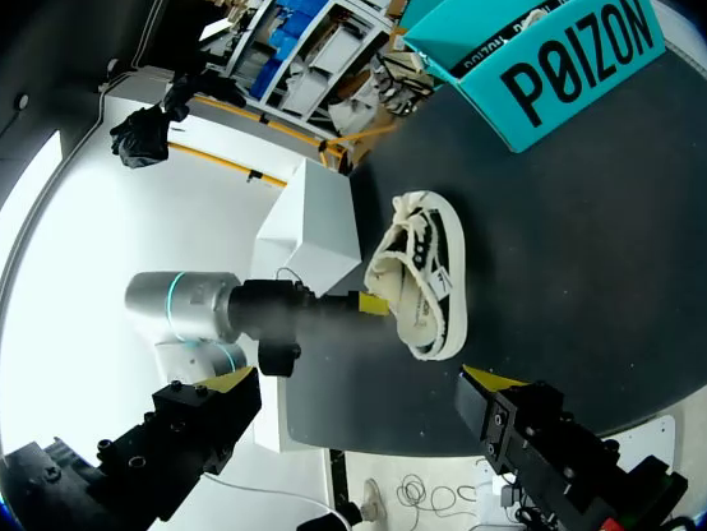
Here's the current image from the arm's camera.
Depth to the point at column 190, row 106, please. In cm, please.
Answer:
167.2
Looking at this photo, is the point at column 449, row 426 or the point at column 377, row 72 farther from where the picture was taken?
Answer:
point at column 377, row 72
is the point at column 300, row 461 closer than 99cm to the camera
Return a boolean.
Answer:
False
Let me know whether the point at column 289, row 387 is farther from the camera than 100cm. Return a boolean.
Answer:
False
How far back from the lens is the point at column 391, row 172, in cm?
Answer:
57.5
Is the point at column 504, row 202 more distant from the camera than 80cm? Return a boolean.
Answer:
False
